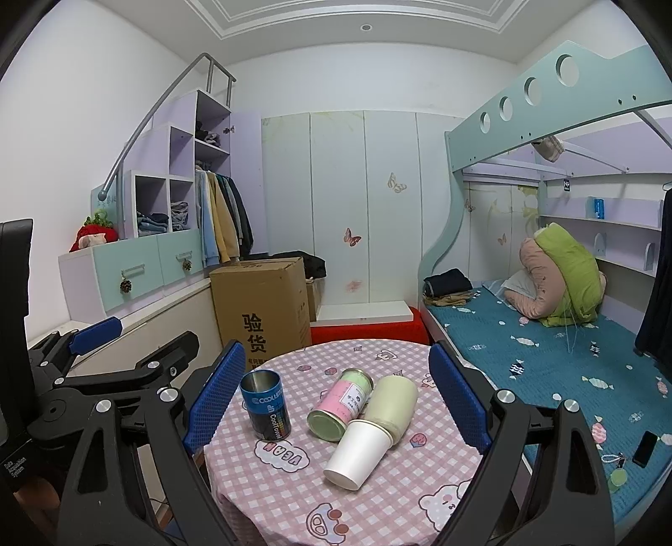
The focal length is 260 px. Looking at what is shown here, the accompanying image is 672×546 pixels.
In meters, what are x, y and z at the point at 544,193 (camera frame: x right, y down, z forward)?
(1.806, -0.690, 1.612)

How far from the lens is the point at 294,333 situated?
1265mm

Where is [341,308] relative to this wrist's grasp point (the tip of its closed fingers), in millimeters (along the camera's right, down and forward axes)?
(43, 219, 1735)

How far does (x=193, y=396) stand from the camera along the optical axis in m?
0.07

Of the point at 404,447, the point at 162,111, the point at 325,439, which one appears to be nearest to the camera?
the point at 404,447

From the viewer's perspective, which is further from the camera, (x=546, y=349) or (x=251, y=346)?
(x=251, y=346)

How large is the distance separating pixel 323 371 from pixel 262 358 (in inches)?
33.45

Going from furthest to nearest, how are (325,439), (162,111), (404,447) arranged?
(162,111), (325,439), (404,447)

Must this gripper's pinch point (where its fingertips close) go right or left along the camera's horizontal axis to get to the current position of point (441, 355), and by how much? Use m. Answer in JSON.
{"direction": "right", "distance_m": 0.046}

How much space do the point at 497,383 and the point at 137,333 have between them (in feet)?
4.42

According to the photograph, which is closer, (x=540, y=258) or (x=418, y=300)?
(x=540, y=258)

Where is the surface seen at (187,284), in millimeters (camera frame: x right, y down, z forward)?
(-775, 60, 1198)

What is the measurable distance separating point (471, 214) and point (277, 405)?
75.74 inches

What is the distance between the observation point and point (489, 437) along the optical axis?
6.0cm

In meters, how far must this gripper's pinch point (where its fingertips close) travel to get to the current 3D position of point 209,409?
0.07

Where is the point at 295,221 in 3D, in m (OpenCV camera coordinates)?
(-0.293, -0.380, 1.864)

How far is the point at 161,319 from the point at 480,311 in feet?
5.72

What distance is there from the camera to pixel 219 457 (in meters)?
0.31

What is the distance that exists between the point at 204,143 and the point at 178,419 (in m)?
1.72

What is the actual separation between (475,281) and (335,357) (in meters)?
1.67

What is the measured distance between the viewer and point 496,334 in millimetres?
1147

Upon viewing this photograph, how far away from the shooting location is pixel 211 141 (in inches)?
57.95

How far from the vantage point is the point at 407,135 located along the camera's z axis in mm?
1687

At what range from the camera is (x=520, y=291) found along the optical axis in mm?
1389

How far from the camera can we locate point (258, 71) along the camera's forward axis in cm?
161.2

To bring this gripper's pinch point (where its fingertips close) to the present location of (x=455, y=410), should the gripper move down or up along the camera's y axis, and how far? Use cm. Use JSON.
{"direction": "down", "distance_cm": 1.9}
